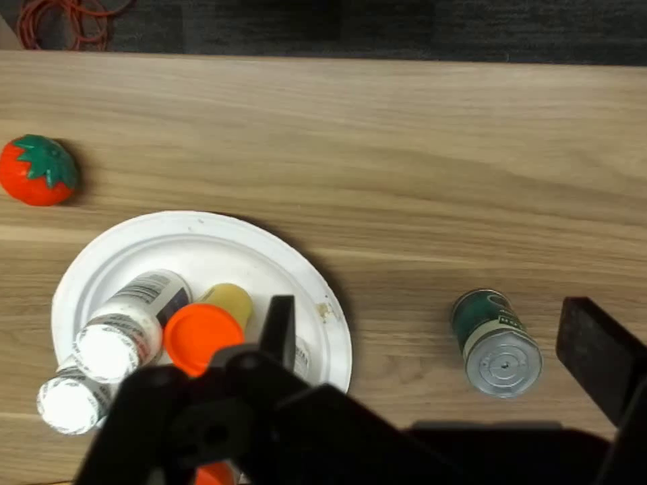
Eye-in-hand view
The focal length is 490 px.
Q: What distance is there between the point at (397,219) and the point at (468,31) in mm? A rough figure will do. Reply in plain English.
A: approx 1144 mm
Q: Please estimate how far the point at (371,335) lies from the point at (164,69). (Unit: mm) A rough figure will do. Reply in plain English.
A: Close to 230 mm.
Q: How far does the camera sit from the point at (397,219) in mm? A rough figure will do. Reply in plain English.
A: It's roughly 335 mm from the lens.
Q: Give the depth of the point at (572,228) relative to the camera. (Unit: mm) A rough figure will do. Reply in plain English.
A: I'd estimate 325 mm.
